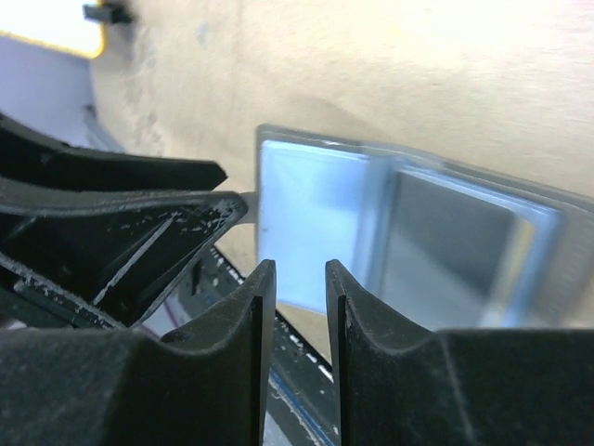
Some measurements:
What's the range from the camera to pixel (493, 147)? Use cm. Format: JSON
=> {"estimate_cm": 13.7}
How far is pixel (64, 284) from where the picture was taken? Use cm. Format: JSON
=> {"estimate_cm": 14.5}
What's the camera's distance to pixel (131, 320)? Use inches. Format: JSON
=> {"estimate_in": 6.6}
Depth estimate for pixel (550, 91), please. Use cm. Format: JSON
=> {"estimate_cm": 11.9}
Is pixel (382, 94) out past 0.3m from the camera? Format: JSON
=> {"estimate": false}
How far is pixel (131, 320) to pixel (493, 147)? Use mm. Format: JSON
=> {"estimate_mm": 171}
